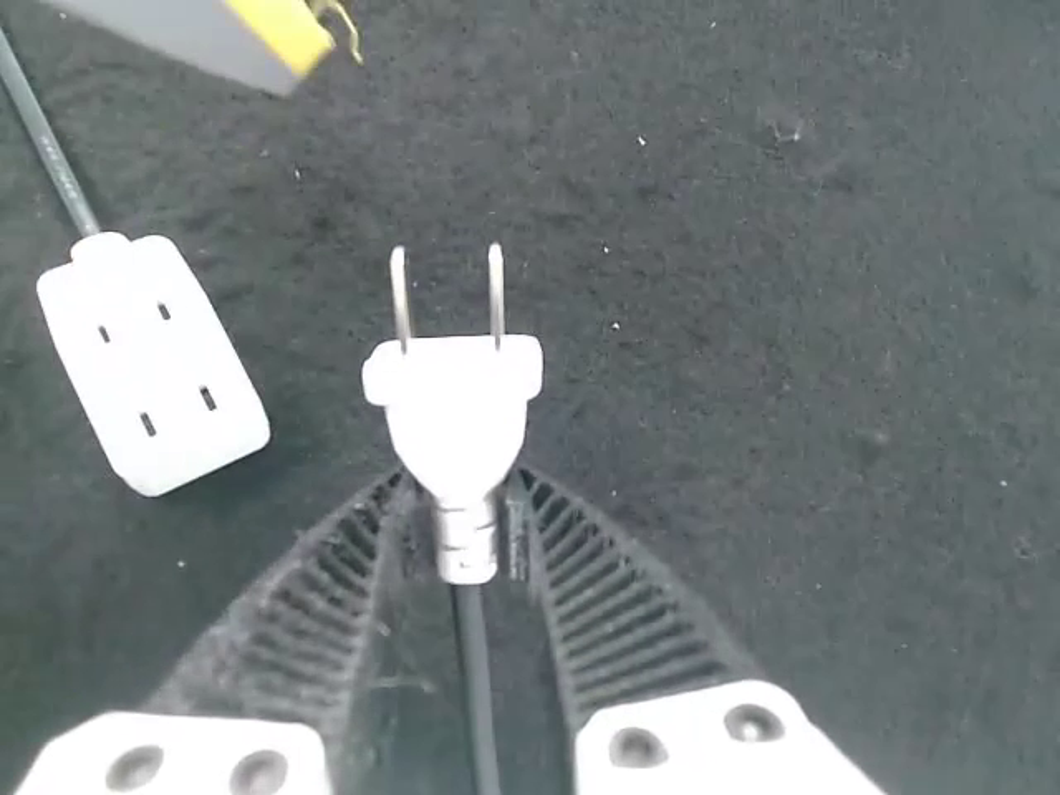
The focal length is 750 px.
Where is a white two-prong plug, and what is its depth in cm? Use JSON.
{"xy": [451, 390], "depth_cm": 10.9}
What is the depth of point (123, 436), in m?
0.149
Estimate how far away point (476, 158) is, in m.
0.213
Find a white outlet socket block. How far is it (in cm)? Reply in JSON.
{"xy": [151, 381], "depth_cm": 15.2}
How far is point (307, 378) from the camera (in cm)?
18.1
